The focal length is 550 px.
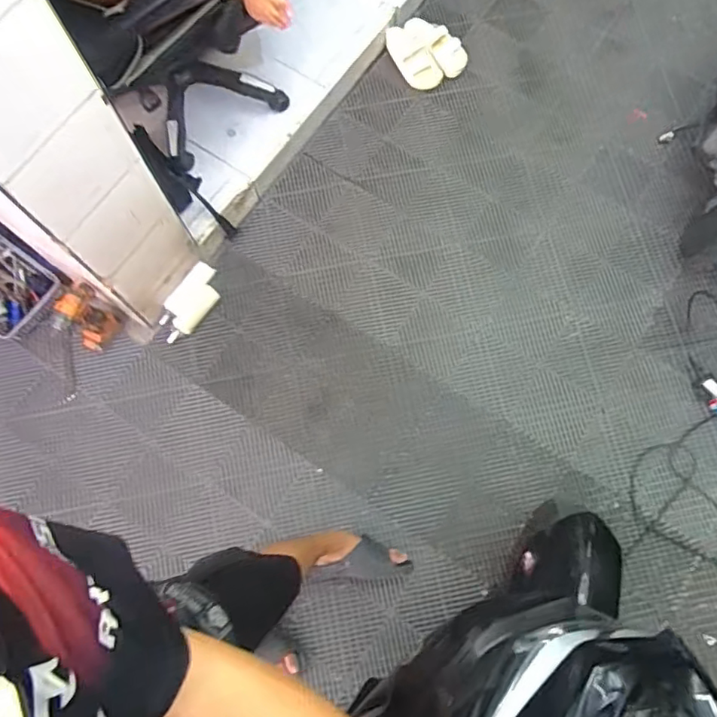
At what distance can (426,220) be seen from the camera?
1707 millimetres

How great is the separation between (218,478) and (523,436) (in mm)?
845

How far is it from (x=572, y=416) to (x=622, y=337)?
0.28 m

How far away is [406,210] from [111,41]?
2.925 ft

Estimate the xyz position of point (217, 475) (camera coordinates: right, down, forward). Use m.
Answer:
(-0.388, 0.322, 1.516)

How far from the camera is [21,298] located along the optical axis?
167.9 cm

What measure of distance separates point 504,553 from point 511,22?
5.751ft

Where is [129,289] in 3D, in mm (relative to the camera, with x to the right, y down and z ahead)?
(-605, -182, 1454)

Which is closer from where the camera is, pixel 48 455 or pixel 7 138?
pixel 7 138

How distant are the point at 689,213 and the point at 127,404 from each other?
1774 millimetres

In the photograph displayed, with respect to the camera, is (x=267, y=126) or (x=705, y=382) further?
(x=267, y=126)

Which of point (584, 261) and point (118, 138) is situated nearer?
point (118, 138)

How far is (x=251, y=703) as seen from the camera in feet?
1.39

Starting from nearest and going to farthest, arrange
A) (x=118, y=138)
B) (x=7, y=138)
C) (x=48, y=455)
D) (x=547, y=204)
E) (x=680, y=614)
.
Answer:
1. (x=7, y=138)
2. (x=118, y=138)
3. (x=680, y=614)
4. (x=48, y=455)
5. (x=547, y=204)

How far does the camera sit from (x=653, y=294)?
162.5 centimetres

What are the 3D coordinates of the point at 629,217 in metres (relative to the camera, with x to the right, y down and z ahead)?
(0.835, -0.435, 1.699)

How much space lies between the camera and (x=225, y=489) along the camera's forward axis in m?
1.51

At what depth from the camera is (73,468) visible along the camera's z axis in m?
1.54

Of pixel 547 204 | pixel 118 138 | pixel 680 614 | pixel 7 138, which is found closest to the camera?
pixel 7 138

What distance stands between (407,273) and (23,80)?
3.417ft

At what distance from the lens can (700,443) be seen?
1.49m

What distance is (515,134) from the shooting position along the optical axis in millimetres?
1793

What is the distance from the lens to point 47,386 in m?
1.61
